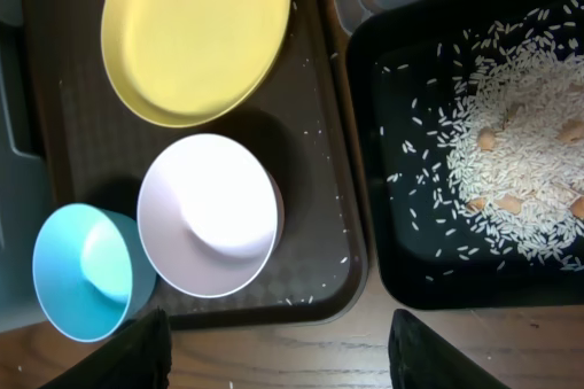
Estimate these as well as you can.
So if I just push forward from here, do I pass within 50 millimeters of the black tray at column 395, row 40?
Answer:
No
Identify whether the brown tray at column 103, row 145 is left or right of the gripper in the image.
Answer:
Left
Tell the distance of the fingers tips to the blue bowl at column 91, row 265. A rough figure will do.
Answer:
331 millimeters
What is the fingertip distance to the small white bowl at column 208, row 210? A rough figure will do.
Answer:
231 millimeters
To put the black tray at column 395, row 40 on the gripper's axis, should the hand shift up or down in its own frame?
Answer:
Up
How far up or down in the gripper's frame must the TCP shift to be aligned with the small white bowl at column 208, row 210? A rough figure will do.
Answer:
65 millimeters down
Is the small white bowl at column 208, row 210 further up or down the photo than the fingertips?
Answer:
Up
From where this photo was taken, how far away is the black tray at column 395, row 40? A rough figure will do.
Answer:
254 millimeters
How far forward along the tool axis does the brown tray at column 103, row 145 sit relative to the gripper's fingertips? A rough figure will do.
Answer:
285 millimeters
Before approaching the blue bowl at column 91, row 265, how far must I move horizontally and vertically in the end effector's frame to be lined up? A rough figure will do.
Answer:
185 millimeters left, 137 millimeters down
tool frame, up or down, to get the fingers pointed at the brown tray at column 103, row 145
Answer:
Down
